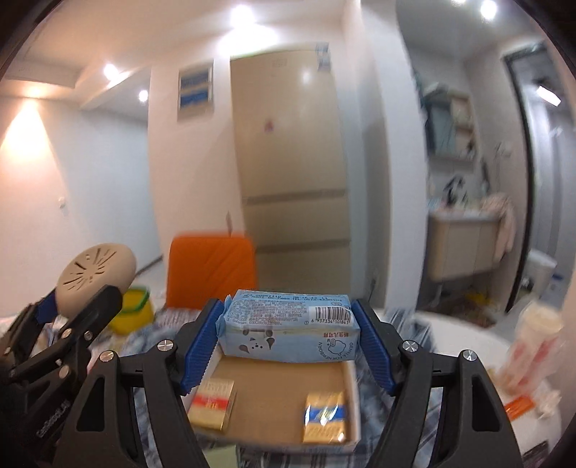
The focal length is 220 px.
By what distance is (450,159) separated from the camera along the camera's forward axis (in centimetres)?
133.3

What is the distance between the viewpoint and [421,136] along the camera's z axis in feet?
3.14

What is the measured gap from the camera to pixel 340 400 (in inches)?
9.63

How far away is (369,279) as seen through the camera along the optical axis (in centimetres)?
156.8

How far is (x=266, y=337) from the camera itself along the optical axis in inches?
3.87

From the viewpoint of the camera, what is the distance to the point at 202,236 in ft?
2.11

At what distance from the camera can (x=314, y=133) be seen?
3.073 ft

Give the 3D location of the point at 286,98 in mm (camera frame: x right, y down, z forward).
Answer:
(-6, -691, 892)

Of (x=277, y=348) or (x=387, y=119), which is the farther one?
(x=387, y=119)

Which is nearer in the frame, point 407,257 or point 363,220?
point 407,257

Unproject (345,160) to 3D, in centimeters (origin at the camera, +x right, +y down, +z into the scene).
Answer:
(27.0, -39.0, 96.6)

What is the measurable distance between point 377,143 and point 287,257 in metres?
0.85

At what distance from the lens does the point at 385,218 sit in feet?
3.85

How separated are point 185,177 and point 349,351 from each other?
172.0 centimetres

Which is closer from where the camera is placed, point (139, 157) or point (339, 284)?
point (339, 284)

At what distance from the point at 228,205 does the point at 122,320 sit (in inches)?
49.29

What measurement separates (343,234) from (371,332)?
1005 millimetres
